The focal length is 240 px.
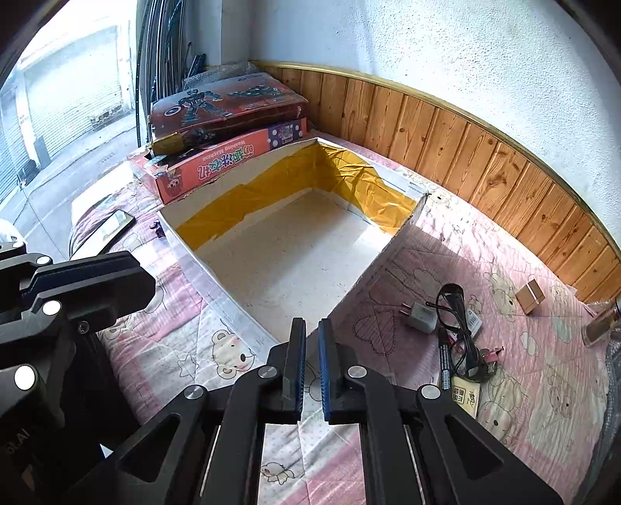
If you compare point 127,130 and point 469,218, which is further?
point 127,130

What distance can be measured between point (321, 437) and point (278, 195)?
0.379 metres

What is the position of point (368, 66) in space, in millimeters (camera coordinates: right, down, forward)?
(163, -552, 486)

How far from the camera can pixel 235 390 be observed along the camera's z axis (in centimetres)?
6.8

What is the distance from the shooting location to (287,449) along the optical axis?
0.198m

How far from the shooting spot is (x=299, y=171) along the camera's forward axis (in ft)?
1.380

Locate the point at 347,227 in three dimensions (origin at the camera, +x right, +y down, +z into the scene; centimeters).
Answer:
(6.6, -6.3, 41.9)

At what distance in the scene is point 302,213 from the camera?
43.1 centimetres

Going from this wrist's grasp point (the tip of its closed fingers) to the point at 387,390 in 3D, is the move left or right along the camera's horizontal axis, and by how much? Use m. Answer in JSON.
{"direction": "right", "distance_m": 0.024}

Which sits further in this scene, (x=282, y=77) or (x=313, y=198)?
(x=282, y=77)

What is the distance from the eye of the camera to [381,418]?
0.183 feet

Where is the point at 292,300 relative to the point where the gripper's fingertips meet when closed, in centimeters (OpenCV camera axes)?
(-2.6, 1.3, 19.0)

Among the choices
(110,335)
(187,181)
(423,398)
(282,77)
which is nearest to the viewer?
(423,398)

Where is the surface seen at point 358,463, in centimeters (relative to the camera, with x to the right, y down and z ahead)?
(5.3, 22.1, 19.1)

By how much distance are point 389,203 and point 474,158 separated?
345mm

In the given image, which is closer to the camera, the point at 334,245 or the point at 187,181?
the point at 334,245

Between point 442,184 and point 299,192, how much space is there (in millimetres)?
419

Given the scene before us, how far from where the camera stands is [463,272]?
0.379m

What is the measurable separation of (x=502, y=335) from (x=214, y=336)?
454 mm

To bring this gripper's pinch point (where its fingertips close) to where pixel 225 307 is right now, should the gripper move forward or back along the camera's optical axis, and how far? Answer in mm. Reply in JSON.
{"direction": "forward", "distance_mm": 93}

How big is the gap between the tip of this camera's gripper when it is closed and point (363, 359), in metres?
0.180

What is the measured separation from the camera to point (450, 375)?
0.749 feet

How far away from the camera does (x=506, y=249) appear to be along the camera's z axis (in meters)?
0.443

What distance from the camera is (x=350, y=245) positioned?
39.3 cm

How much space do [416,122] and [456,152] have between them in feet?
0.432

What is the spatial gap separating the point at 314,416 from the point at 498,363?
0.299 m

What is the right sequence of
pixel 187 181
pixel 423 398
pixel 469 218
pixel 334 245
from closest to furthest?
pixel 423 398
pixel 334 245
pixel 187 181
pixel 469 218
